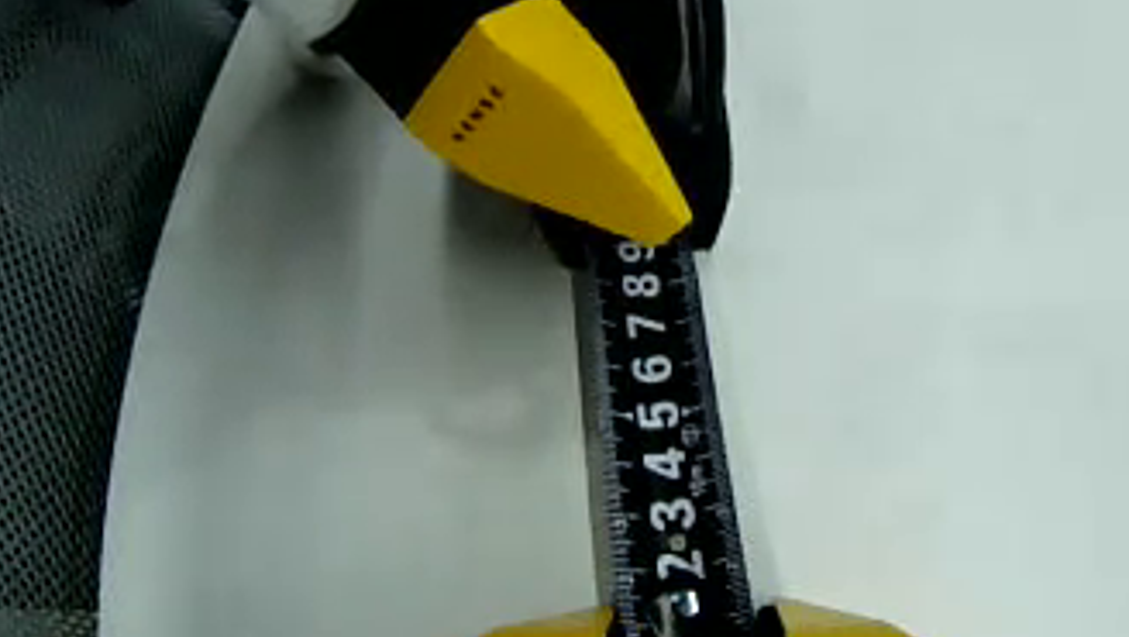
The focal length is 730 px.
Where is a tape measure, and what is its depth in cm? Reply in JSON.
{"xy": [669, 542], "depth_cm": 12.0}
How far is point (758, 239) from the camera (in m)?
0.17
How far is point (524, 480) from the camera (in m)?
0.14
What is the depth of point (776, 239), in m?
0.17
